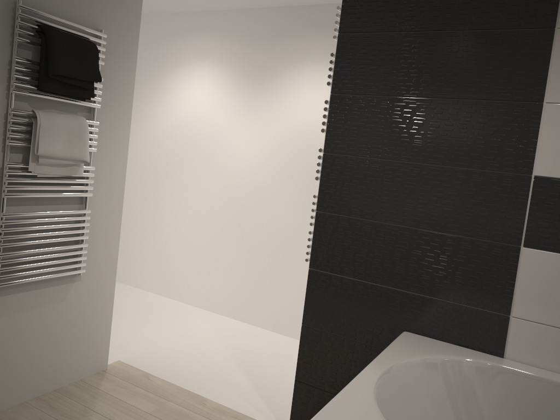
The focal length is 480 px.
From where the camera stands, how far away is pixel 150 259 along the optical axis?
4.46 metres

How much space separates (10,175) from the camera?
2.20 meters

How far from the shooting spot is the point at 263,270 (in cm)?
386

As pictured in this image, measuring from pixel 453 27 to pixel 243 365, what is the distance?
7.69 feet

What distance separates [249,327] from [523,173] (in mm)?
2569

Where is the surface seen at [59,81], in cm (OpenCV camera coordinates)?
(-102, -52, 225)

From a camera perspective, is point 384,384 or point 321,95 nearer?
point 384,384

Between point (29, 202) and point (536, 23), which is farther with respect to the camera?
point (29, 202)

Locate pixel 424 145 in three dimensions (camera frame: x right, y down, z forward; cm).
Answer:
(62, -21, 207)

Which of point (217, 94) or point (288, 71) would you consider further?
point (217, 94)

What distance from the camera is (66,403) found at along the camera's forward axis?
2449mm

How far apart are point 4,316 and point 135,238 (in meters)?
2.29

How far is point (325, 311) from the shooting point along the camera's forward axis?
230 cm

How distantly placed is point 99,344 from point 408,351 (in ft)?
5.95

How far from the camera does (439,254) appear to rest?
2043 millimetres

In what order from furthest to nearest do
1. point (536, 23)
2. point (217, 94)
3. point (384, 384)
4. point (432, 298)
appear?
point (217, 94)
point (432, 298)
point (536, 23)
point (384, 384)

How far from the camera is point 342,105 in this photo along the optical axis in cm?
225

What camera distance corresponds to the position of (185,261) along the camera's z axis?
4251mm

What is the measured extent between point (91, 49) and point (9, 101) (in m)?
0.46

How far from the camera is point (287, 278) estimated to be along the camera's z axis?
3757mm

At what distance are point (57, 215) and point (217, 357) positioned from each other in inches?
56.5

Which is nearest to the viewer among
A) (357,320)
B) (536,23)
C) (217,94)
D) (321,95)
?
(536,23)

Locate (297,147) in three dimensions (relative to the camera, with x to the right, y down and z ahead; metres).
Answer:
(0.13, -0.35, 3.71)
